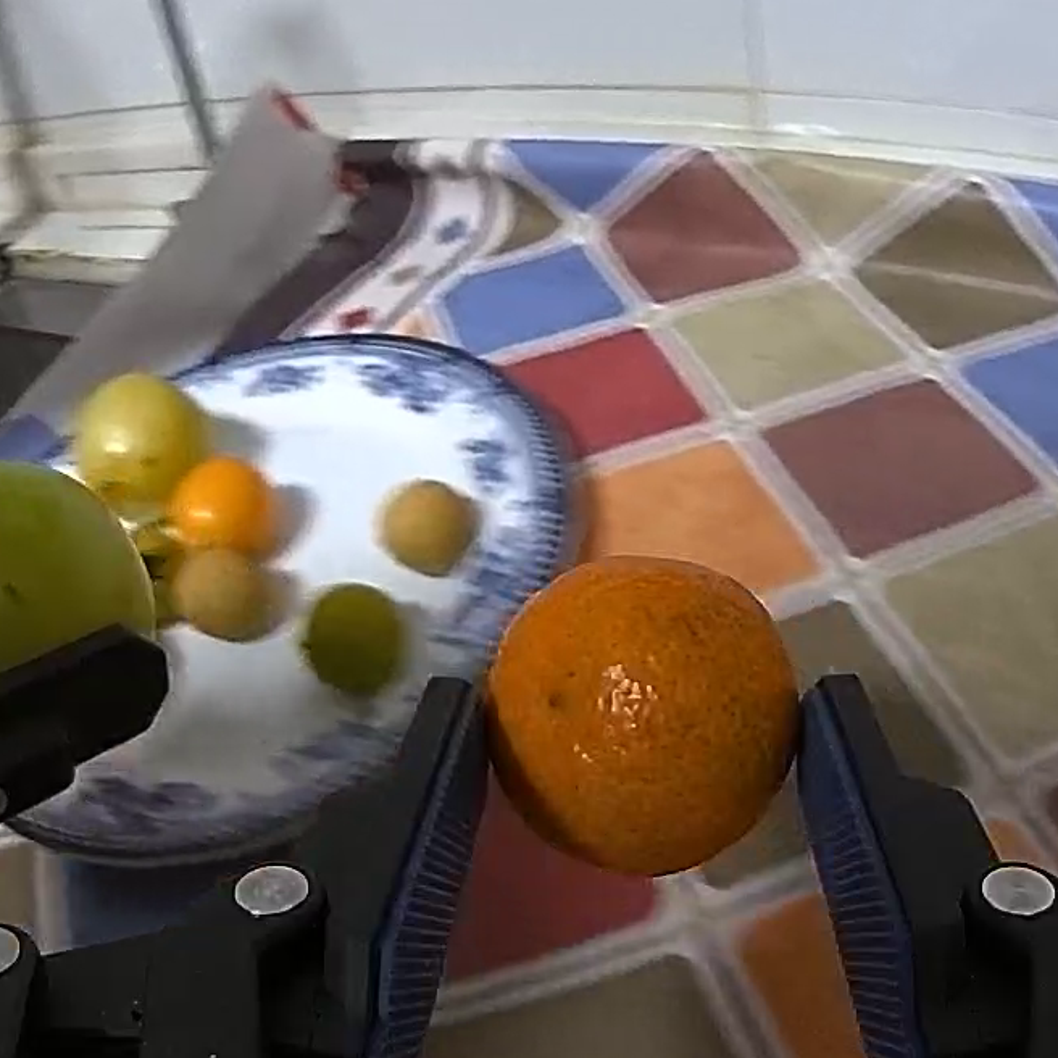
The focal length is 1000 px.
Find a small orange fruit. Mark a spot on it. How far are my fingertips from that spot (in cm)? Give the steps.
Where the fingertips would meet: at (649, 710), depth ≈ 12.9 cm
Small orange fruit: at (641, 689), depth ≈ 11.2 cm
Forward = object depth - fingertip depth = 11.2 - 12.9 = -1.7 cm
Right of the fingertips ≈ -0.1 cm
Down from the fingertips ≈ -0.7 cm
Distance = √(forward² + right² + down²) = √((-1.7)² + (-0.1)² + (-0.7)²) = 1.8 cm
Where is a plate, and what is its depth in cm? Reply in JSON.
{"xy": [345, 420], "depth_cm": 33.9}
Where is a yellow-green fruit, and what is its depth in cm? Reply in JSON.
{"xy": [4, 558], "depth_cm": 13.1}
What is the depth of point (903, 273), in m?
0.38
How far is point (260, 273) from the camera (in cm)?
42.7
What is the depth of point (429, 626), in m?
0.26
